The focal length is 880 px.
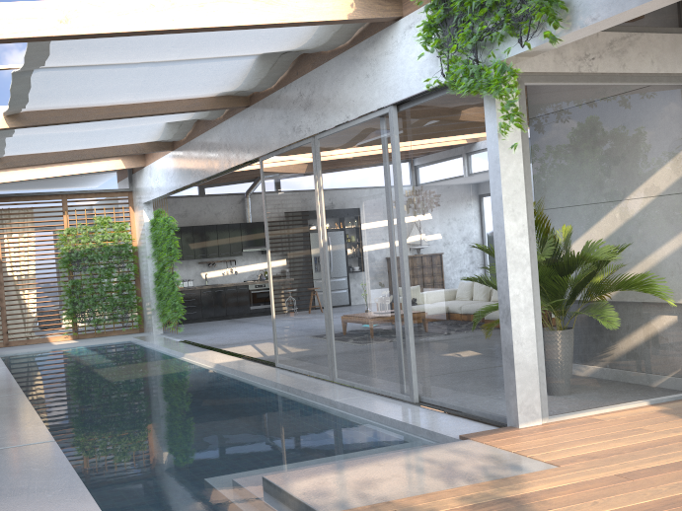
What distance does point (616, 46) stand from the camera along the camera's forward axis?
7.02 metres

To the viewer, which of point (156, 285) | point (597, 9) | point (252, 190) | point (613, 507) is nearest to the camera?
point (613, 507)

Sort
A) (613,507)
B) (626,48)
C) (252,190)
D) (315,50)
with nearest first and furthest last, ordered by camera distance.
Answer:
1. (613,507)
2. (626,48)
3. (315,50)
4. (252,190)

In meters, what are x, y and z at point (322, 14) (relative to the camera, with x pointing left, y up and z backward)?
(0.16, 2.03, -7.39)

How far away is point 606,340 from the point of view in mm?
6979

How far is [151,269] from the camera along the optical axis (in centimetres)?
1804

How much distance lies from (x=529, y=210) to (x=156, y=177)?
443 inches

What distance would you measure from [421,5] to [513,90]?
179cm

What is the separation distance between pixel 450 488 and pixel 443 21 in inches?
144

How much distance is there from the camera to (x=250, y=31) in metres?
7.94

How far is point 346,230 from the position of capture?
907cm

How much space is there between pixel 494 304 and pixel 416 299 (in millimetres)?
1243

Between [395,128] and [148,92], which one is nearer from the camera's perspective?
[395,128]

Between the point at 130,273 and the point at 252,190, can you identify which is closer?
the point at 130,273

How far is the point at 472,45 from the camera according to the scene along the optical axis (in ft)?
21.0

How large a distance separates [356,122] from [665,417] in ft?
13.0

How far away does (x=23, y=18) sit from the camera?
6.39 m

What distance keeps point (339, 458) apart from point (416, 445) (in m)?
0.63

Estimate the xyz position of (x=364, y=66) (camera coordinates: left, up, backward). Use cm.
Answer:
(-22, 180, -841)

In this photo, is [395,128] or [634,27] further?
[395,128]

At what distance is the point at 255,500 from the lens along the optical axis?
5.41 m

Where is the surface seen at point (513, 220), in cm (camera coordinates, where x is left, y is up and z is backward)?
(-128, 26, -658)

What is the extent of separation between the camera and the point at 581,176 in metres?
6.92
